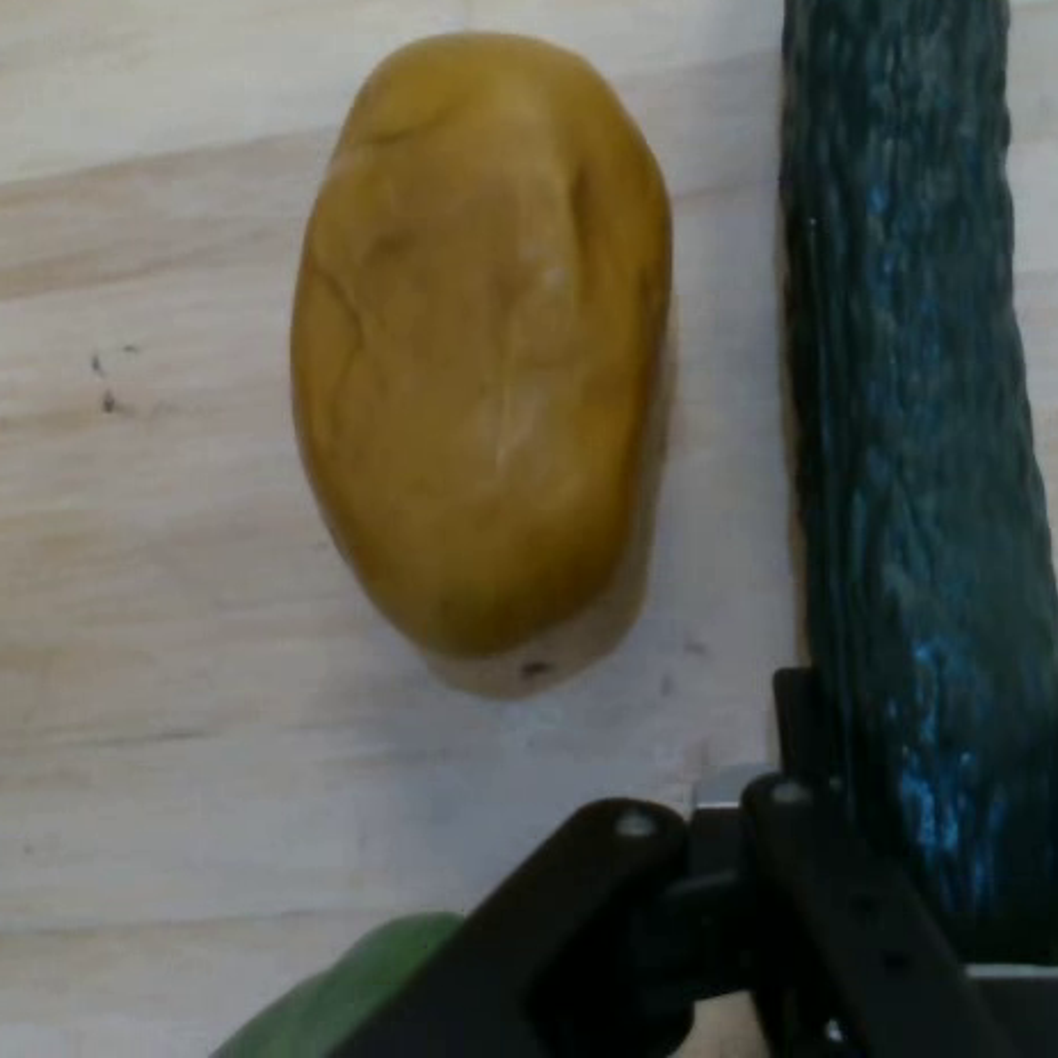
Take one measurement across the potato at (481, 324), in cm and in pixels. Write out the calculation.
Physical size ≈ 10.7 cm
Edge pixels: (481, 35), (481, 693)
Size in the image = 693 - 35 = 658 px
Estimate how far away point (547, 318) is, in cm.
18.8
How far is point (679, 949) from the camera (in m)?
0.13
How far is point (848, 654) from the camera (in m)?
0.16
